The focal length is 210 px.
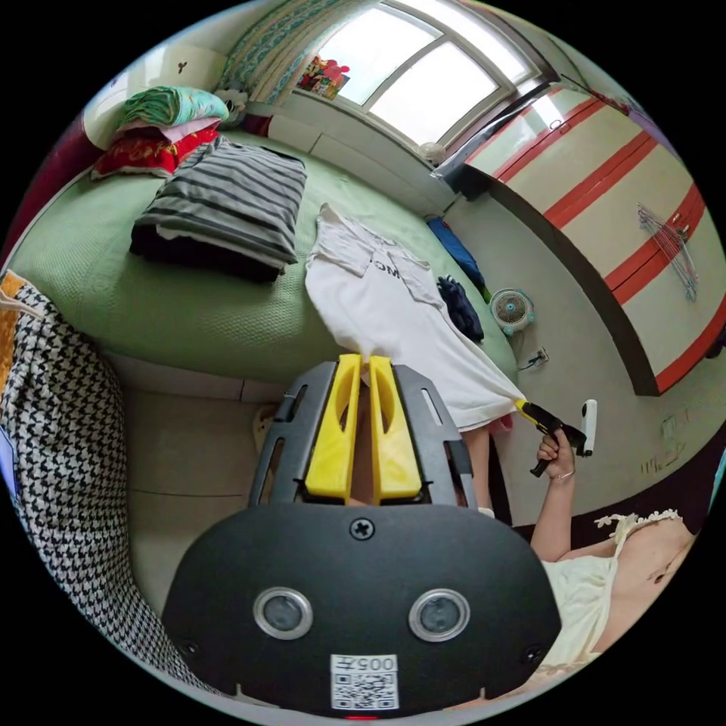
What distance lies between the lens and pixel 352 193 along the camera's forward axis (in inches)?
40.48

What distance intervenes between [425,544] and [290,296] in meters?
0.470

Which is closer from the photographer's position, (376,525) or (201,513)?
(376,525)

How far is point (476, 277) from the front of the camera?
4.900 feet

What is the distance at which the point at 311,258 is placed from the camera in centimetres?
48.9

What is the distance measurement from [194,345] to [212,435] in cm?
46.8

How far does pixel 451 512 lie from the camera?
2.02 inches

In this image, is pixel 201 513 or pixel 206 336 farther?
pixel 201 513

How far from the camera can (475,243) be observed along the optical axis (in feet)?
5.283

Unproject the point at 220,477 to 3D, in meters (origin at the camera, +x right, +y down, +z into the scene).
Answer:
(-0.491, 0.364, 0.567)

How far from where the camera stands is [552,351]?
1.138m

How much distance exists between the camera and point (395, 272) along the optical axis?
28.07 inches

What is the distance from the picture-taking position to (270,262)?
0.362m

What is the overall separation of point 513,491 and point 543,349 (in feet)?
3.507

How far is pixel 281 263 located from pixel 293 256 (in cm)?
2.8

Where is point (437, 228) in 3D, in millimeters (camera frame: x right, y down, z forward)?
(676, -1331, 1677)

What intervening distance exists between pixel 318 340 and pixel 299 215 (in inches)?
18.43

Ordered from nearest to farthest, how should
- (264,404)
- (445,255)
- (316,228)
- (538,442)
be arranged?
(316,228)
(264,404)
(538,442)
(445,255)

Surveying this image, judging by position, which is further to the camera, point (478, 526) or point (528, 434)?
point (528, 434)

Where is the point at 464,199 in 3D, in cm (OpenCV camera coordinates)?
(102.9, -176.8, 164.3)

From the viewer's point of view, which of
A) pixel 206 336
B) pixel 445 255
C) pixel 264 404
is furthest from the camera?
pixel 445 255

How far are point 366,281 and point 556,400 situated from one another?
4.782 ft

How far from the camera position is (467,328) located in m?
0.791
